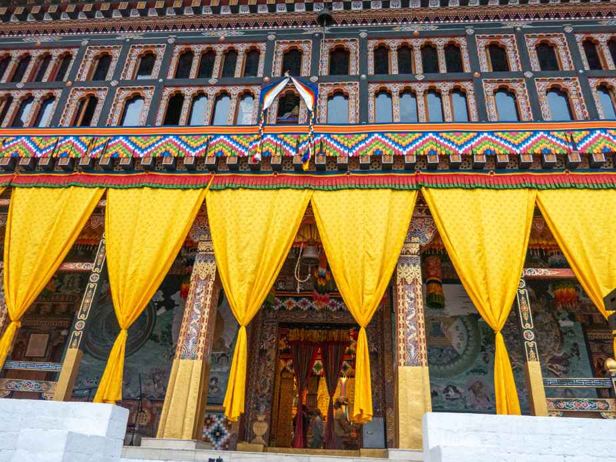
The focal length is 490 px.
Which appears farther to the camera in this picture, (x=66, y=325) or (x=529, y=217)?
(x=66, y=325)

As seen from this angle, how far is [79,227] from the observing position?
8.08 meters

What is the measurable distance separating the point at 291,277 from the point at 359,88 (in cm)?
401

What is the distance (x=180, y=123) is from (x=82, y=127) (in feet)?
5.66

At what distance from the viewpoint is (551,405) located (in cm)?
637

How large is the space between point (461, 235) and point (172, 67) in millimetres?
6675

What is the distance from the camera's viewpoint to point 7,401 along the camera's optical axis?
4.56m

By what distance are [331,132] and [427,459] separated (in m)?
5.48

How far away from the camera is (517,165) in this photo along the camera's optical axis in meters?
7.99

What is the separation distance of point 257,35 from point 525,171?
603 centimetres

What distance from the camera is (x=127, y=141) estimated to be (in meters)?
8.67

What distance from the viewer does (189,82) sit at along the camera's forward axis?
968 centimetres

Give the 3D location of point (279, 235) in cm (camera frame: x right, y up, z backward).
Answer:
(-45, -6, -760)

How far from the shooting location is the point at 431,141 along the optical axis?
26.4 feet

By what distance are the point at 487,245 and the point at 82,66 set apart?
28.6 ft

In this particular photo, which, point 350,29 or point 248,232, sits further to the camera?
point 350,29

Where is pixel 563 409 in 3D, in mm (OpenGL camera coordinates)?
(3335, -2336, -6282)

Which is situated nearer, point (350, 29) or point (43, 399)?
point (43, 399)

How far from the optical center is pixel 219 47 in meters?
10.2

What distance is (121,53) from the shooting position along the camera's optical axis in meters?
10.3

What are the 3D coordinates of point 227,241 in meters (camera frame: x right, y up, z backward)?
(-1.25, -0.16, -7.59)
